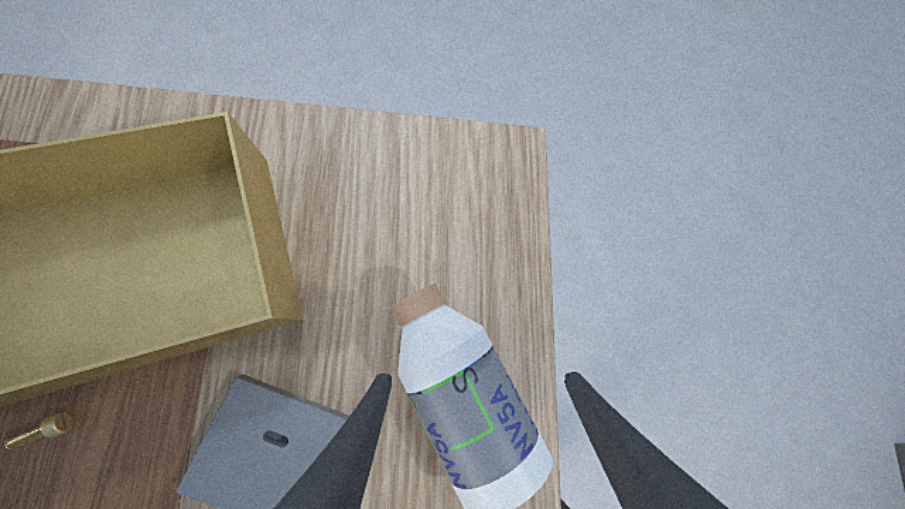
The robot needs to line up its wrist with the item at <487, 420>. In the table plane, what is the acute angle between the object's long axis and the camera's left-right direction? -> roughly 62°
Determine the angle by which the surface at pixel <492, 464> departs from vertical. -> roughly 80°
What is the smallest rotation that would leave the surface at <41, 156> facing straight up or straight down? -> roughly 90°
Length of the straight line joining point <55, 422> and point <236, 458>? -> roughly 9 cm
